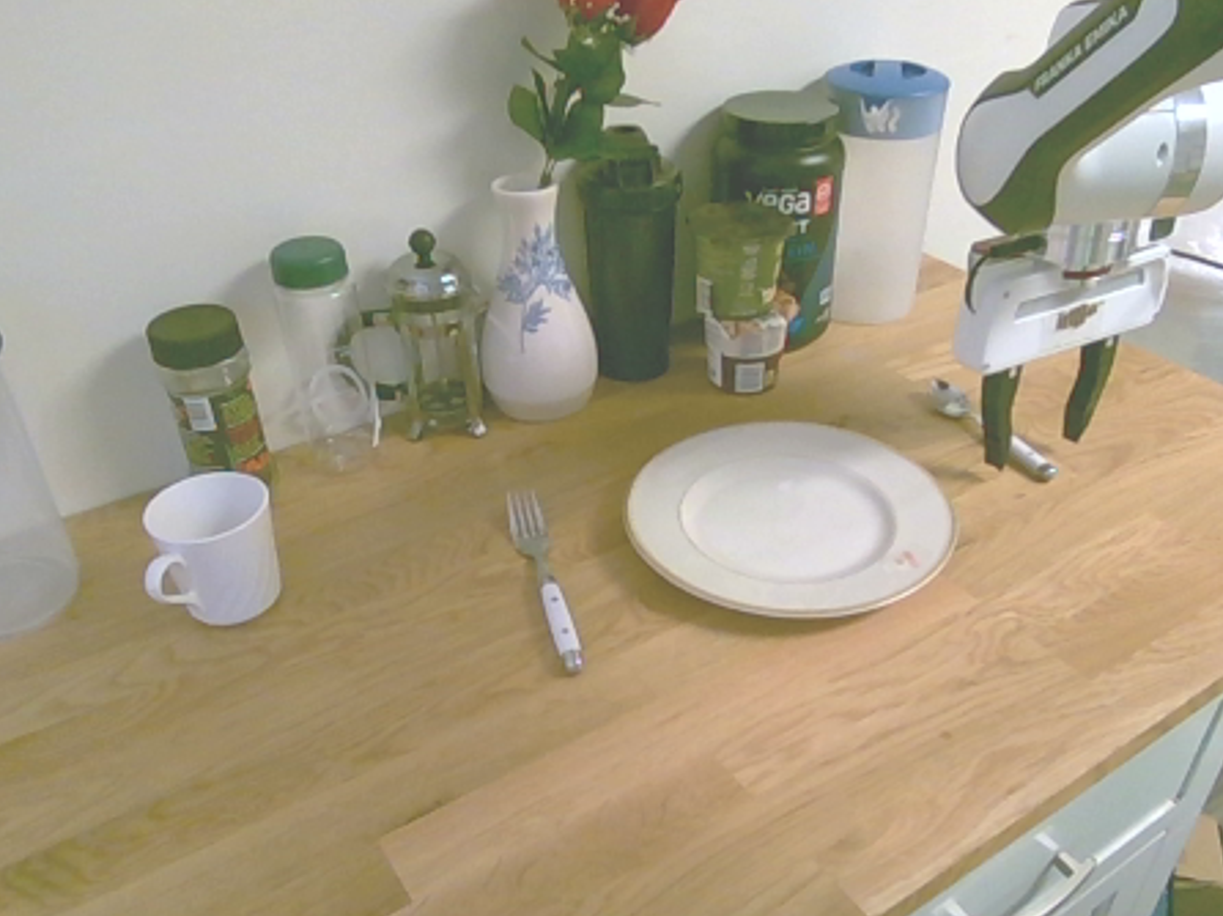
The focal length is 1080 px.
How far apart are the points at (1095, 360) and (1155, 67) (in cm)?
38.0
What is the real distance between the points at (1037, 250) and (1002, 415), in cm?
13.3
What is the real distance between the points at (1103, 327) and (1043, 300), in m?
0.079
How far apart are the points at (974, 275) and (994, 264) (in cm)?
1.8
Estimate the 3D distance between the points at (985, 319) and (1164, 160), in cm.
16.7
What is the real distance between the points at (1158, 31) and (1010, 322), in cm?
29.1
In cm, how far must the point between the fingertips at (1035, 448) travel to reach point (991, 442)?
5.3
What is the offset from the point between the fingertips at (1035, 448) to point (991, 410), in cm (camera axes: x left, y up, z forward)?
5.3, 2.8, -4.5
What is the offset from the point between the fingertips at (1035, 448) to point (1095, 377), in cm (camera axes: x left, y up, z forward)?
-4.1, 5.8, -2.4
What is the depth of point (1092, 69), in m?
0.580
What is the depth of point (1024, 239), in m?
0.802
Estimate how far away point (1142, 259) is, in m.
0.830
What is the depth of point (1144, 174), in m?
0.664
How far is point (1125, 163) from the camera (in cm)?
65.9
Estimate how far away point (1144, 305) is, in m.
0.874
